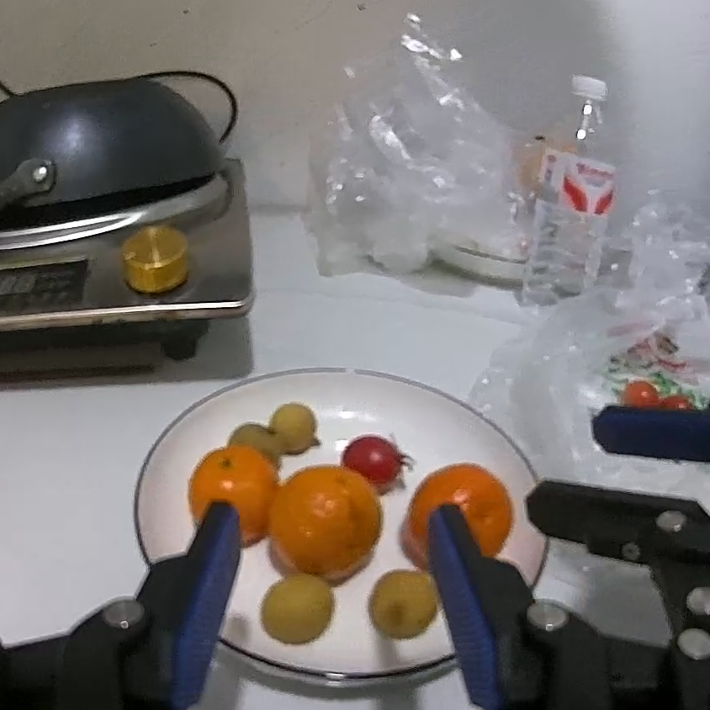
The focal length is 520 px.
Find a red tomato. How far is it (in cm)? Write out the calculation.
Position in the image: (368, 454)
Opposite edges: (350, 442), (399, 476)
Apparent span = √((399 − 350)² + (476 − 442)²) = 60 px
Real span ≈ 2.8 cm
Depth = focal length × real span / apparent span = 520 × 2.8 / 60 = 24.3 cm
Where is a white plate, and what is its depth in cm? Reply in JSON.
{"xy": [434, 427], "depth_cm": 27.0}
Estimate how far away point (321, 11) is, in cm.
54.0
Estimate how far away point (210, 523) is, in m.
0.108
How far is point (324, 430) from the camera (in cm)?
28.0
